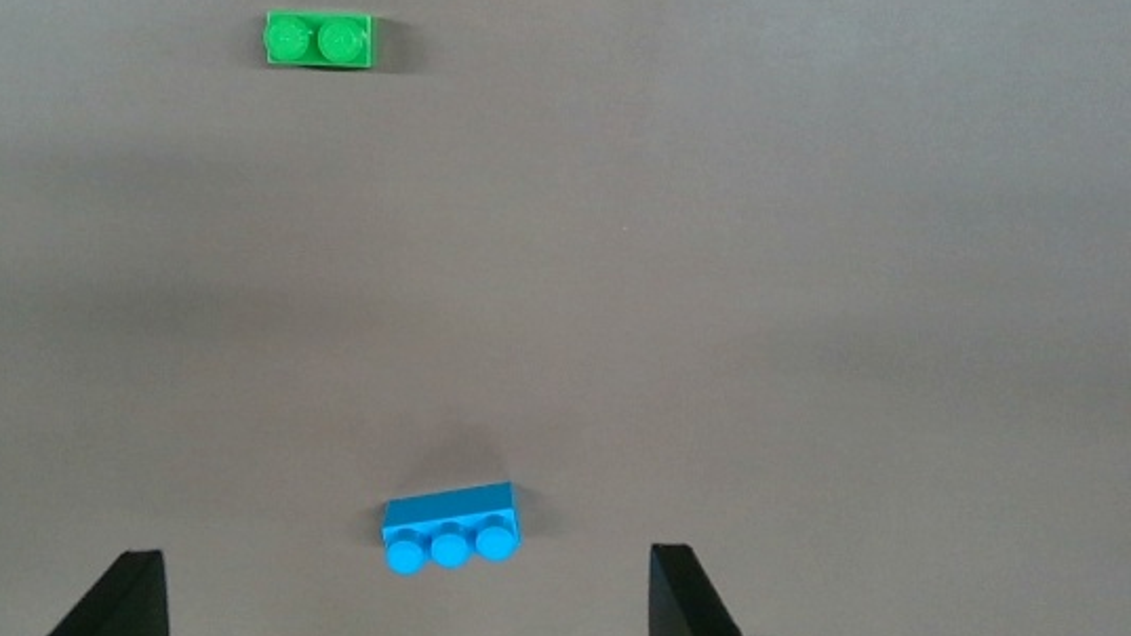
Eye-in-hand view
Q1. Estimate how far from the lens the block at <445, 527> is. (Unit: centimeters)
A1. 58.5 cm

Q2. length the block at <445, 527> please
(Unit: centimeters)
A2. 9.7 cm

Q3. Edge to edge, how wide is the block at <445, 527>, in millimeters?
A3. 58 mm

